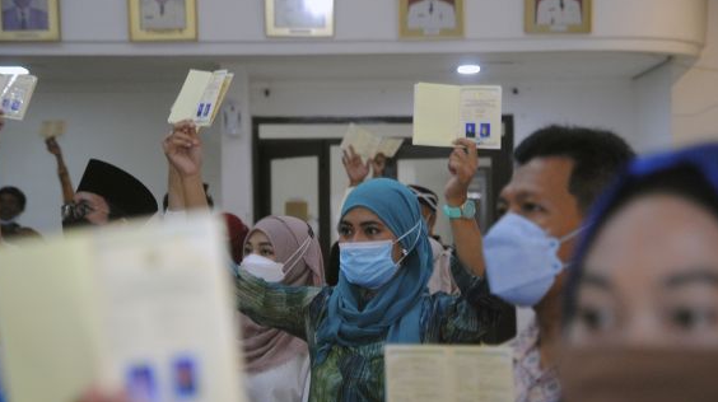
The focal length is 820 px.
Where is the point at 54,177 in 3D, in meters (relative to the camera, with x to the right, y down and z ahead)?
(-3.00, -0.23, 8.10)

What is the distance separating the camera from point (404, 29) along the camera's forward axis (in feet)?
20.8

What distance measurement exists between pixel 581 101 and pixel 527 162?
632 centimetres

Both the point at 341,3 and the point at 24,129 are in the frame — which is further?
the point at 24,129

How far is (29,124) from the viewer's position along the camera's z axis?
8.01m

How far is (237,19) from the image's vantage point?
21.0ft

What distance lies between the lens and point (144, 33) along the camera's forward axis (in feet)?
20.9

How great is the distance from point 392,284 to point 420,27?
420 cm

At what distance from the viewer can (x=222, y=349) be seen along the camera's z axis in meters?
0.67

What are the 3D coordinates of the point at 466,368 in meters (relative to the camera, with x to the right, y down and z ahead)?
(0.22, 0.34, 1.68)

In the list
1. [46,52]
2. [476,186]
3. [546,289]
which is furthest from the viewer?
[476,186]

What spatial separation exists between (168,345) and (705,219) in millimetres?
526

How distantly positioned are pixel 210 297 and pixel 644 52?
6.46 meters

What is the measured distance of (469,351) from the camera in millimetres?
1682

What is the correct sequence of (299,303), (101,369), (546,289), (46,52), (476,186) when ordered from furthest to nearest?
(476,186)
(46,52)
(299,303)
(546,289)
(101,369)

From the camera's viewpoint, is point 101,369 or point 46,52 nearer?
point 101,369

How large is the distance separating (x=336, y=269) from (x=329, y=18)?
264 cm

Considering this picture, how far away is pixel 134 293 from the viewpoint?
0.67 m

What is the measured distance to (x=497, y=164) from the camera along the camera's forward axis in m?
7.78

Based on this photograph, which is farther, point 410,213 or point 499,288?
point 410,213

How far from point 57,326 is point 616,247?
534mm

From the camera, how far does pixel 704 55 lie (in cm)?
708

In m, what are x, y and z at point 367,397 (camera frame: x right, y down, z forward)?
(0.02, 0.55, 2.30)
